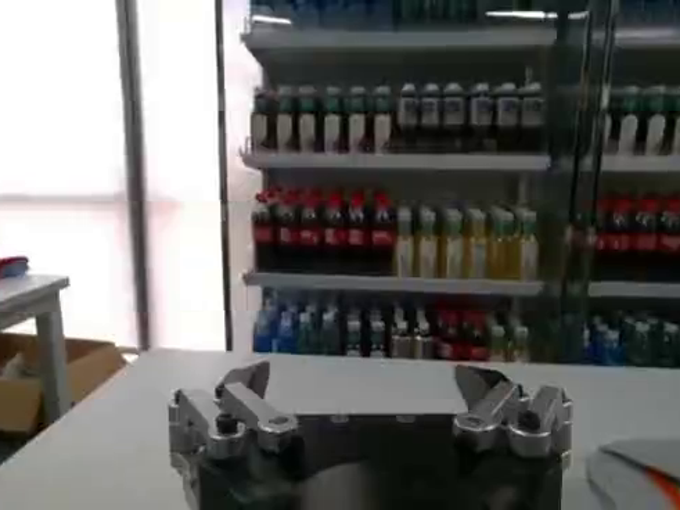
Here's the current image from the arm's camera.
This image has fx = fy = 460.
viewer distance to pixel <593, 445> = 43.3 cm.
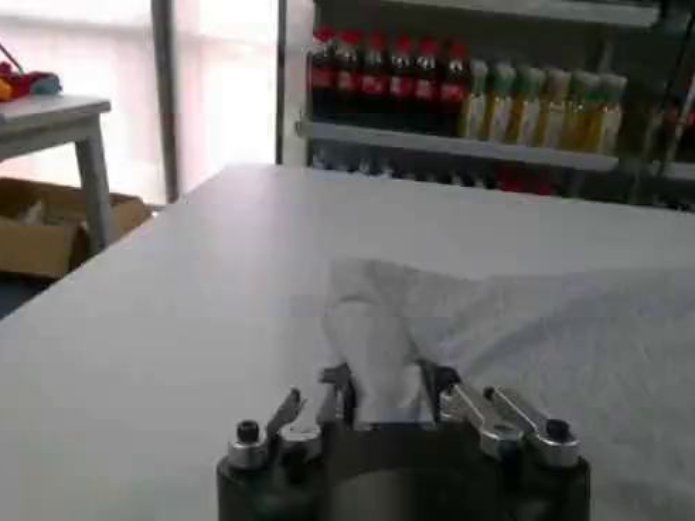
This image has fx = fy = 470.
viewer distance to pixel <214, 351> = 24.4 cm.
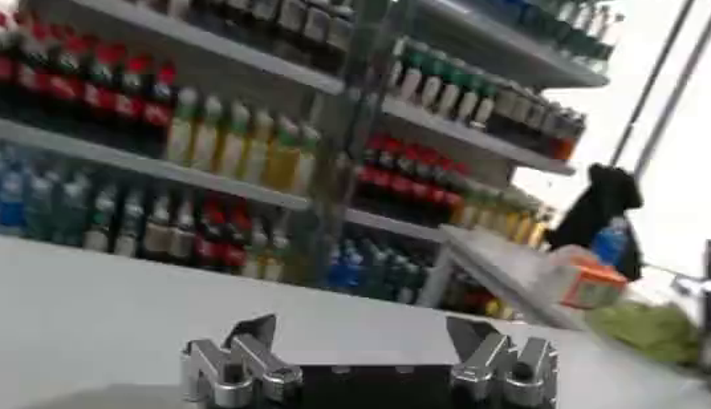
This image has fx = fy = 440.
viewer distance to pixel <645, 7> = 235.2 cm.
